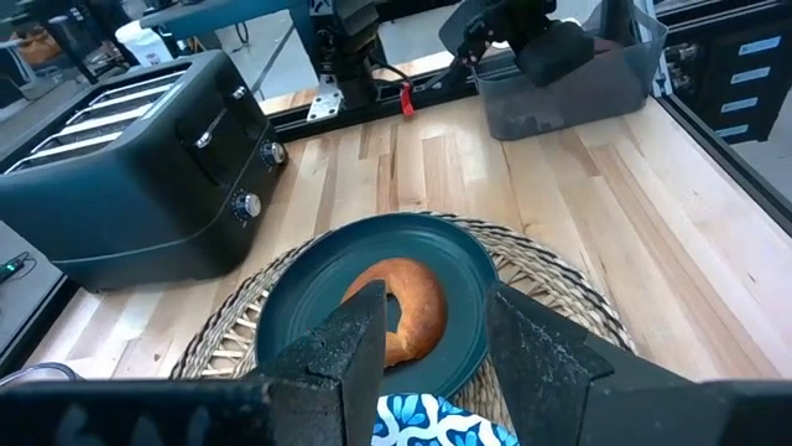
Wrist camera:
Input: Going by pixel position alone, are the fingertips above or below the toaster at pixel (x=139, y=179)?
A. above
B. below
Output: B.
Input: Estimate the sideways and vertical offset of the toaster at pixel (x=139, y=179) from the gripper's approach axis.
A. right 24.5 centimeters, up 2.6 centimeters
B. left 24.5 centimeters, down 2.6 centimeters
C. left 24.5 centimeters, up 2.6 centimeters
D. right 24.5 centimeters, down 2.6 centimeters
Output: B.
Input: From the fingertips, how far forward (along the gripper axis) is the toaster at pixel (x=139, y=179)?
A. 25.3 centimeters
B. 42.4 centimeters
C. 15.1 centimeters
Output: A.
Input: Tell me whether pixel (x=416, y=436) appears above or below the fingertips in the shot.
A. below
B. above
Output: A.
